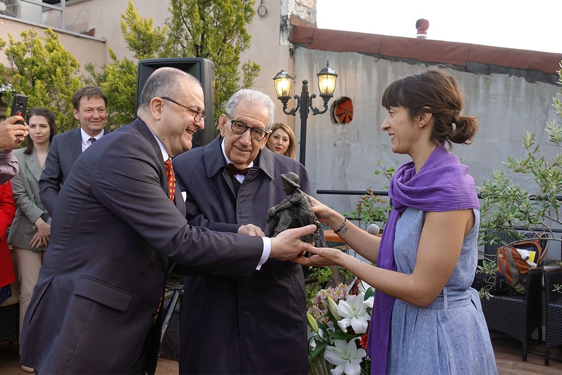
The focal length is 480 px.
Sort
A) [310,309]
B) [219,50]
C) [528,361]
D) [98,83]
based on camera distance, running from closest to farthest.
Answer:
[310,309] → [528,361] → [219,50] → [98,83]

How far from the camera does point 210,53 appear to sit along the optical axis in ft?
22.9

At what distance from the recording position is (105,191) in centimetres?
183

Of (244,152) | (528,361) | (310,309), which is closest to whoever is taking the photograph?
(244,152)

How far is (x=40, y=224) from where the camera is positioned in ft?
14.1

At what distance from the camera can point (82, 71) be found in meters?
10.4

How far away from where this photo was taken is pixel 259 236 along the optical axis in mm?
2109

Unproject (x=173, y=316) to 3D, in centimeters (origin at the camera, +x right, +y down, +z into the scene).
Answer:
(-98, 117, 434)

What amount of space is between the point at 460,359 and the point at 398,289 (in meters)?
0.35

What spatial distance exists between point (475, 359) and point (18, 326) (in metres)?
4.11

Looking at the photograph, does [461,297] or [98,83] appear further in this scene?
[98,83]

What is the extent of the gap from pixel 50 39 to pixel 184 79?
679 centimetres

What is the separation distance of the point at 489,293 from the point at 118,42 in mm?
9414

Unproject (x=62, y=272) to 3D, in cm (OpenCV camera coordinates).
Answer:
(-84, 32, 183)

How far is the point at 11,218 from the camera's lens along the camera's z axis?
430 centimetres

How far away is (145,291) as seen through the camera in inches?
75.9

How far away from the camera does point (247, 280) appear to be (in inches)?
87.5

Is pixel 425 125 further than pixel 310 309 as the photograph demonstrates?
No

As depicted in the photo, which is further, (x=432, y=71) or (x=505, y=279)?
(x=505, y=279)

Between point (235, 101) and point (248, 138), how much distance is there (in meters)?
0.21

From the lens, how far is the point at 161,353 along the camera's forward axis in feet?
15.0

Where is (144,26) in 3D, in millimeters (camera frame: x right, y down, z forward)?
(-2044, -2401, 7121)

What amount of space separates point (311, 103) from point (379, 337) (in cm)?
628
